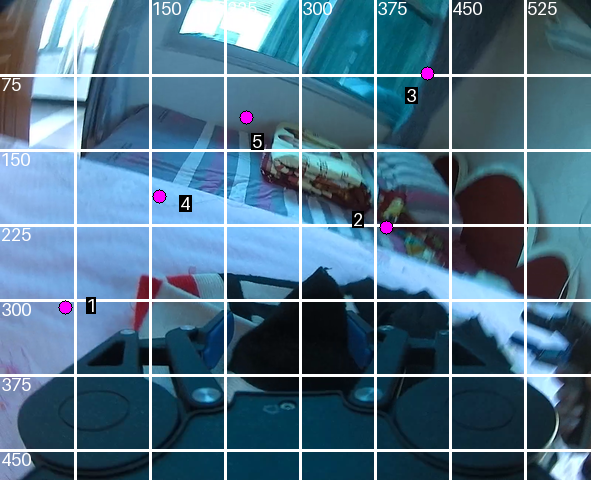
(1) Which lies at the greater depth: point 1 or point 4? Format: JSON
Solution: {"answer": "point 4"}
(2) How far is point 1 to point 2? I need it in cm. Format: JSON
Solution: {"answer_cm": 123.3}
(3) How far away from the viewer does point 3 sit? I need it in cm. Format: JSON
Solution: {"answer_cm": 133.1}
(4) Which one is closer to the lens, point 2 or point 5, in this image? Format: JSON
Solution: {"answer": "point 2"}
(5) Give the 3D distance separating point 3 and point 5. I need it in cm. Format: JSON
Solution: {"answer_cm": 120.8}
